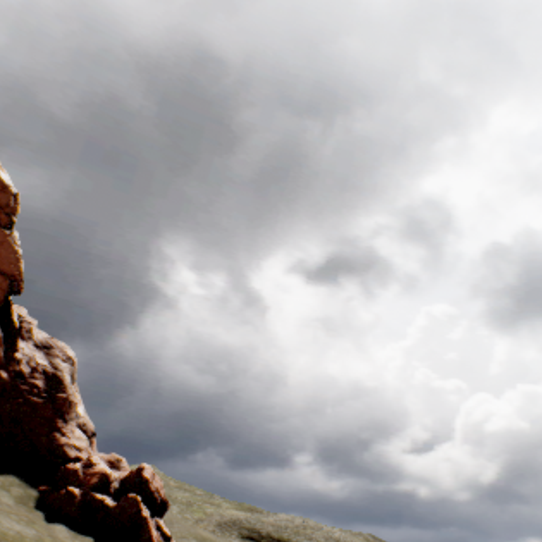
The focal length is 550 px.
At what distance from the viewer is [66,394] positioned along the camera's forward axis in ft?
57.1

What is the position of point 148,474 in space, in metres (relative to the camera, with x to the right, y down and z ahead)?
(-3.24, 5.62, 15.12)

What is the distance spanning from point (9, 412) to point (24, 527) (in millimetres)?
5346

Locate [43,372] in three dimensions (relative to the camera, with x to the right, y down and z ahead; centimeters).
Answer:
(-707, 333, 1802)

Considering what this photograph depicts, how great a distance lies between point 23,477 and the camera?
14.8 m

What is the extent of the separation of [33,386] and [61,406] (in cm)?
110

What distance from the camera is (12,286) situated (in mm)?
16769

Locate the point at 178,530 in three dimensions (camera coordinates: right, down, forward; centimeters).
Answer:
(-248, 726, 1517)

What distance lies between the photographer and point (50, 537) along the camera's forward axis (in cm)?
1179

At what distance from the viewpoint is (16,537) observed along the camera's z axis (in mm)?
10700

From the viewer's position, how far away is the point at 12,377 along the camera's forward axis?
55.1ft

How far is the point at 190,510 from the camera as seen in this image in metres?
40.7

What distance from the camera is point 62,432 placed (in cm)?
1638

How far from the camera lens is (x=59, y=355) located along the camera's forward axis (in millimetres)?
19260
